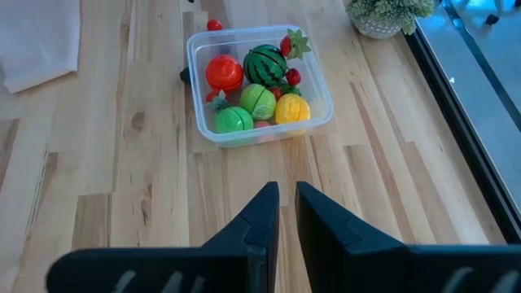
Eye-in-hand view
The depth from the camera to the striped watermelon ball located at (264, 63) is 38.0 cm.
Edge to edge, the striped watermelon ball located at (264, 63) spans 6.4 cm.
